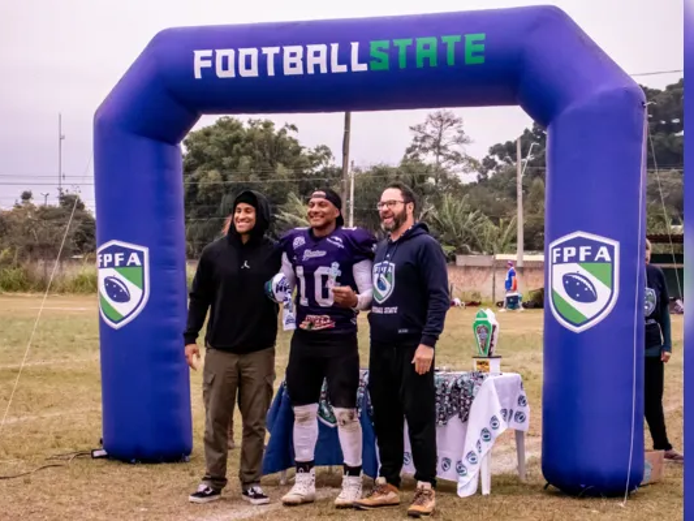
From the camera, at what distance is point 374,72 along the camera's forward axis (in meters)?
5.96

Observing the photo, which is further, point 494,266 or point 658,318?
point 494,266

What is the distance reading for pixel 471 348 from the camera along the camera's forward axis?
49.0ft

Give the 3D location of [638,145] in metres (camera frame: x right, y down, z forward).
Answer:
(1.61, -0.64, 5.53)

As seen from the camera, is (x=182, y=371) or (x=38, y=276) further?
(x=38, y=276)

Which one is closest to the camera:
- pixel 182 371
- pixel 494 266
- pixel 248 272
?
pixel 248 272

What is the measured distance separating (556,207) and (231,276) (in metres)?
1.89

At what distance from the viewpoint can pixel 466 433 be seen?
5569 mm

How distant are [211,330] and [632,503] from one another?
8.18ft

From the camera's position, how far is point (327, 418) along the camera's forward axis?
19.4 feet

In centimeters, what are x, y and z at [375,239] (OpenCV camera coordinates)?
(16, -12, 555)

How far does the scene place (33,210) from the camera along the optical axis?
134 feet

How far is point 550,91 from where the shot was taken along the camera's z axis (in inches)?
222

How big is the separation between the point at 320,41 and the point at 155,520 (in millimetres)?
2973

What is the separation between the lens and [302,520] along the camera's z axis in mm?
4983

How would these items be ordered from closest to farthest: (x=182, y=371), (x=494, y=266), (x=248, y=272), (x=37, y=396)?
(x=248, y=272), (x=182, y=371), (x=37, y=396), (x=494, y=266)

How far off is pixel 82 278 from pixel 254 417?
24945 mm

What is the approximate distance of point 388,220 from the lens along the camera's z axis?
209 inches

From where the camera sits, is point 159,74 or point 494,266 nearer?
point 159,74

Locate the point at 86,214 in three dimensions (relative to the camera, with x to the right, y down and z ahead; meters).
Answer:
(-10.52, -1.87, 39.20)

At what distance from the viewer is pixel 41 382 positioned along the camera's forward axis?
10.6 m

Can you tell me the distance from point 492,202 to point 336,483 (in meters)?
33.1

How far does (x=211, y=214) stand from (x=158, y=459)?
93.5 ft
